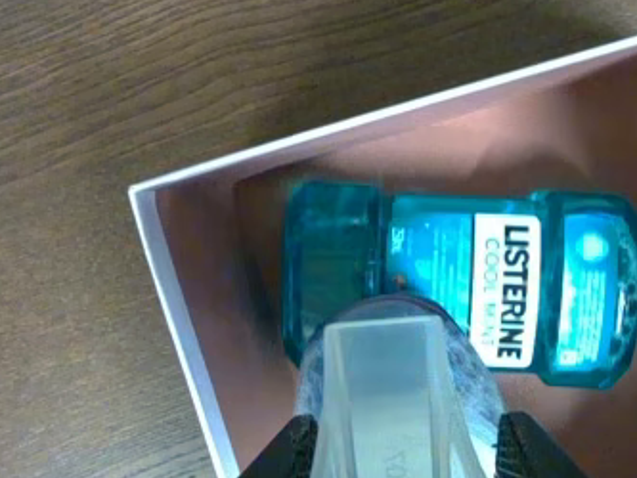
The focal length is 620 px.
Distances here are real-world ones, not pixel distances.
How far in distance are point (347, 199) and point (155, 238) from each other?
74 mm

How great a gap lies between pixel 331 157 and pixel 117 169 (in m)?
0.09

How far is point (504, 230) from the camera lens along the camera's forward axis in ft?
0.73

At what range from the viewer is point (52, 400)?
0.986 ft

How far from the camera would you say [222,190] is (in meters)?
0.26

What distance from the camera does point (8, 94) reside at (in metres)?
0.29

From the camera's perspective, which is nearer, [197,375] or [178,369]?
[197,375]

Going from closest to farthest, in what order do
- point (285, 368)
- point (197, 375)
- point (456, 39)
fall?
point (197, 375) < point (456, 39) < point (285, 368)

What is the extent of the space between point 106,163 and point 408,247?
0.14 meters

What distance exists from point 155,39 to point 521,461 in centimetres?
24.7

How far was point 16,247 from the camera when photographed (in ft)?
0.97

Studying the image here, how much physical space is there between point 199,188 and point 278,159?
0.107 feet

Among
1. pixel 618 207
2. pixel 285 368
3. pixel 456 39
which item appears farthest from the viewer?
pixel 285 368

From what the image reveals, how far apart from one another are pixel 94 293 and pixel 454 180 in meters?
0.17

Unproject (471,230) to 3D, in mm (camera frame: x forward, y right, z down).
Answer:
(224, 57, -3)

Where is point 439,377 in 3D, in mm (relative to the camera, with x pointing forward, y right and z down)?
(87, 17, 20)

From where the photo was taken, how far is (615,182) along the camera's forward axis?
24.6 centimetres

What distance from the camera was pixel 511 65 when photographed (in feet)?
0.82

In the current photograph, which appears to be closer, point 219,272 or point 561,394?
point 219,272

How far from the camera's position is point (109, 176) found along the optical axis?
0.28 meters

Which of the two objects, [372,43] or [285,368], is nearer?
[372,43]

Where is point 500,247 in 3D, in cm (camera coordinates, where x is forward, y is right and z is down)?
(22.2, 6.7, 0.3)

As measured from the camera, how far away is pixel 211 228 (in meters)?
0.24
